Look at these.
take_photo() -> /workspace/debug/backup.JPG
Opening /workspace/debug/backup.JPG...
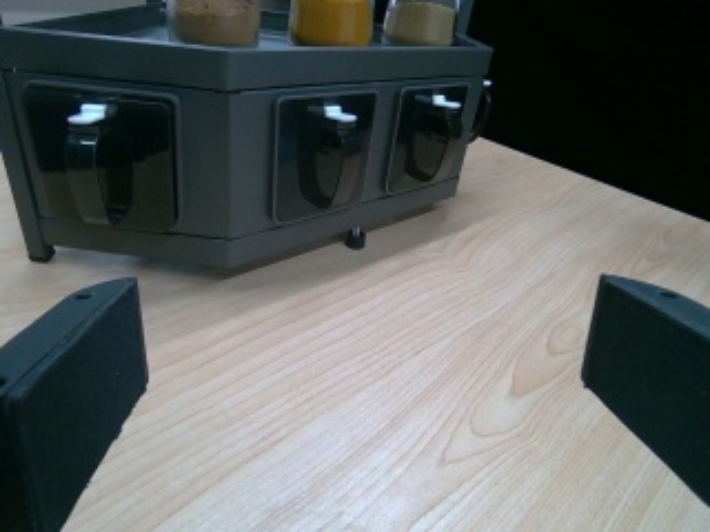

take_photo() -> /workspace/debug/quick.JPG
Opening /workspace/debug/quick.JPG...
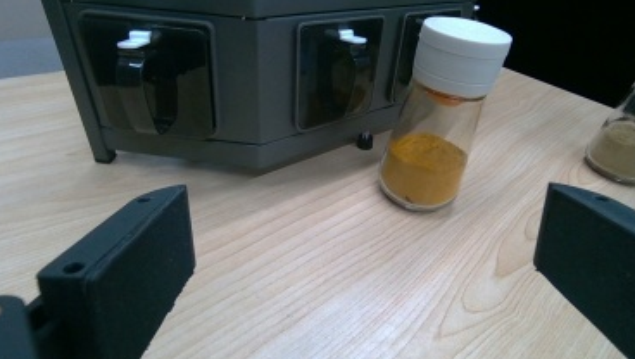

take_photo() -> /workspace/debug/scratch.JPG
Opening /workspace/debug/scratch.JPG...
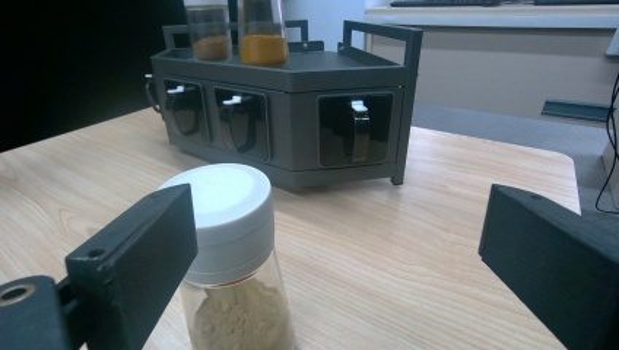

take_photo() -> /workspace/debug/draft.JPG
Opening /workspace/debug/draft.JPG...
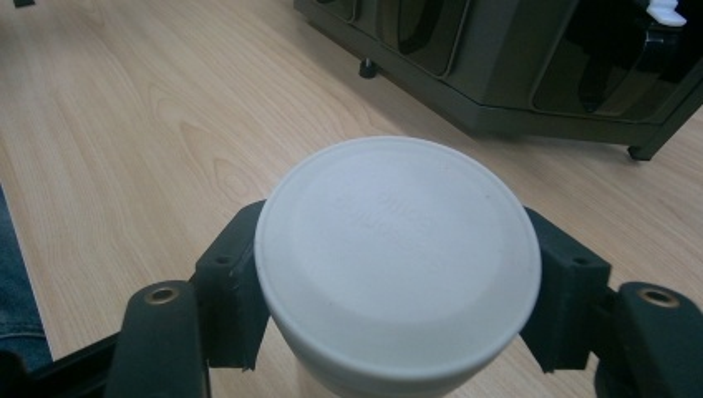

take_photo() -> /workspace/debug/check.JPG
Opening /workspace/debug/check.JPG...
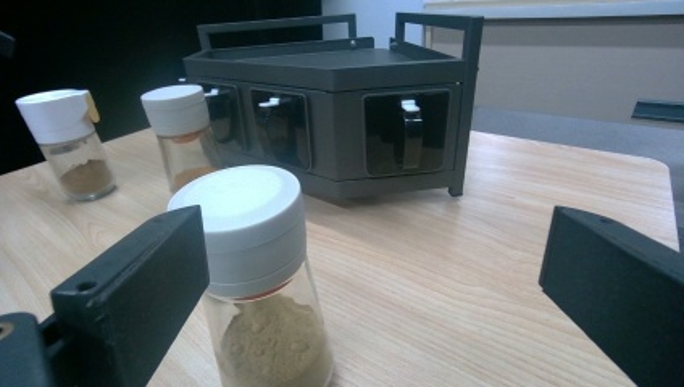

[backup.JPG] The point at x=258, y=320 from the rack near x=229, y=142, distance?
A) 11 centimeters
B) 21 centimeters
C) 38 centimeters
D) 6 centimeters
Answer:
A)
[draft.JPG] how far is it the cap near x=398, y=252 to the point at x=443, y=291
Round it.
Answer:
1 centimeter.
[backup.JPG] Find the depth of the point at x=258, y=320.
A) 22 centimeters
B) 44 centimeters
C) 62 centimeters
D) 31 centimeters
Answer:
D)
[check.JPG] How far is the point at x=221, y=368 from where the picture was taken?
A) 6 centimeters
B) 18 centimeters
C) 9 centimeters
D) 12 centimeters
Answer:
B)
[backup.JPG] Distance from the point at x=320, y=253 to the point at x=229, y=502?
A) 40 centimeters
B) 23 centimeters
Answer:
B)
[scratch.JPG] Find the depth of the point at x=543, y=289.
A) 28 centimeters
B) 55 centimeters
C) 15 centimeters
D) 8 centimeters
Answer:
D)
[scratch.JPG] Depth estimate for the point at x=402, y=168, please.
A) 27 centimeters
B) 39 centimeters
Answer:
B)
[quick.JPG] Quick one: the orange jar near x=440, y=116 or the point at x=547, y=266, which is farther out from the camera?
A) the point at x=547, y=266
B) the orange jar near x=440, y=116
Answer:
B)
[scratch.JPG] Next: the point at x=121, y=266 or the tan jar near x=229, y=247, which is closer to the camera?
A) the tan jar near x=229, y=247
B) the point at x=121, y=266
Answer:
B)
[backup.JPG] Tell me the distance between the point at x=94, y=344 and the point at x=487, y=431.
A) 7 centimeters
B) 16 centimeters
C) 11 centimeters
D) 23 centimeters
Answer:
D)
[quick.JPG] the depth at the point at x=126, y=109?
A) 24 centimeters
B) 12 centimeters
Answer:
A)
